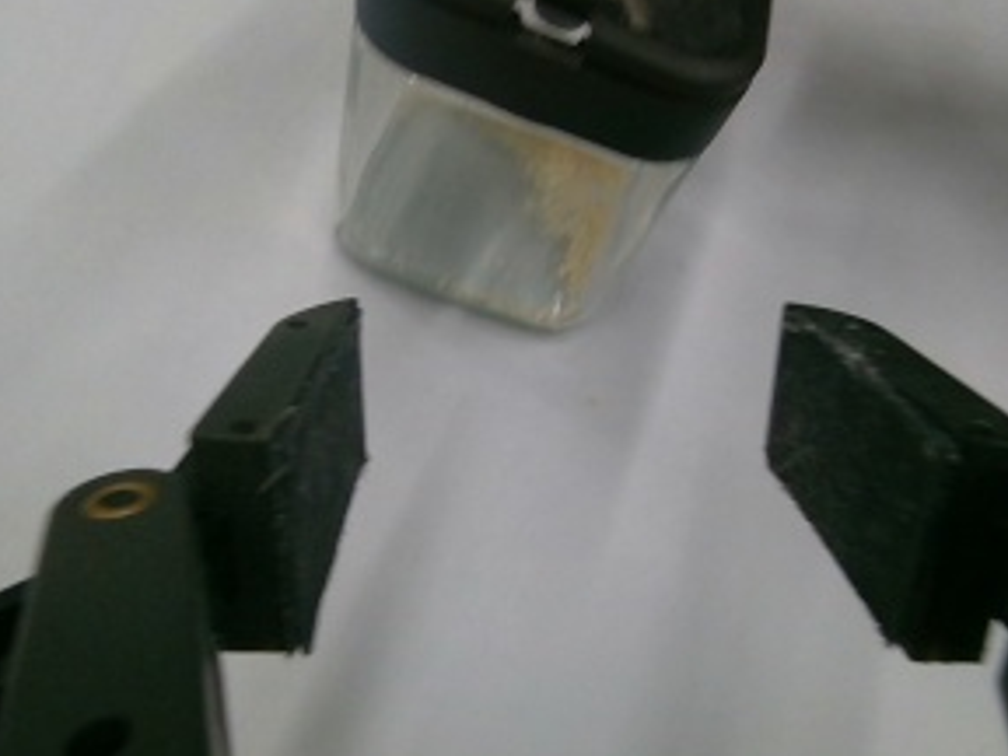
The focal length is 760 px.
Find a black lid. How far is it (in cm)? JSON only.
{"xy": [593, 22], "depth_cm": 12.5}
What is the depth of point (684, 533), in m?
0.18
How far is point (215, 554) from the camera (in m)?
0.07
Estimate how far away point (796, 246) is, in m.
0.23
